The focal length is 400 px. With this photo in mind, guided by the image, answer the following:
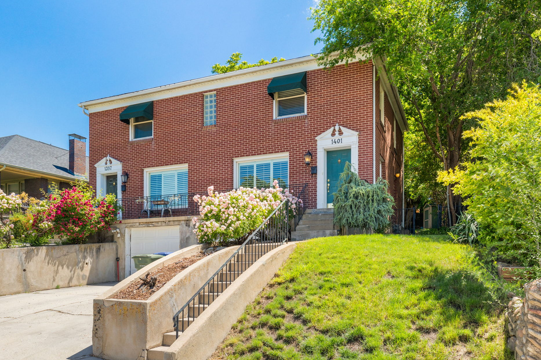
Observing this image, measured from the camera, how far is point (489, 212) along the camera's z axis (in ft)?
19.6

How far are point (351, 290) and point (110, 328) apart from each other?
3762mm

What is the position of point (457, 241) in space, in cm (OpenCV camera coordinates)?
(400, 131, 848)

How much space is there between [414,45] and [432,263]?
28.8 ft

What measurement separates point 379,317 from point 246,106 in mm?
10347

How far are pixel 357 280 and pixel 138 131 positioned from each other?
42.4 ft

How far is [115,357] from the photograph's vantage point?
236 inches

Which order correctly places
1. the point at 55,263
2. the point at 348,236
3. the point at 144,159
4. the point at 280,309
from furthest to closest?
1. the point at 144,159
2. the point at 55,263
3. the point at 348,236
4. the point at 280,309

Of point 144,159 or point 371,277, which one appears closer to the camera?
point 371,277

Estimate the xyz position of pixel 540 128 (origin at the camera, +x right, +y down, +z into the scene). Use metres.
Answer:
(3.62, -0.69, 5.33)

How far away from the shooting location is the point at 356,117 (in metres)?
12.6

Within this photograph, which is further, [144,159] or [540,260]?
[144,159]

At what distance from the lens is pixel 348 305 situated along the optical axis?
18.9 ft

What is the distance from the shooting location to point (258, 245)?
836 cm

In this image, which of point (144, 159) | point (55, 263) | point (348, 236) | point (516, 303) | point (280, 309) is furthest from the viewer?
point (144, 159)

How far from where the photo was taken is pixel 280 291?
6518mm

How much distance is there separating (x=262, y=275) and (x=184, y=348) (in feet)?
6.99

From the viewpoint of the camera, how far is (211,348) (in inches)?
215

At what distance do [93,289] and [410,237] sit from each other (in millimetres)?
8961

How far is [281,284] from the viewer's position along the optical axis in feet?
22.5

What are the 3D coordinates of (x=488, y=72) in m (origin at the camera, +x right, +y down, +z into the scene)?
(8.11, -4.02, 14.81)

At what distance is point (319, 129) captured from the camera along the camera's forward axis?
13.1 metres

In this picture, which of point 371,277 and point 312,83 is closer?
point 371,277
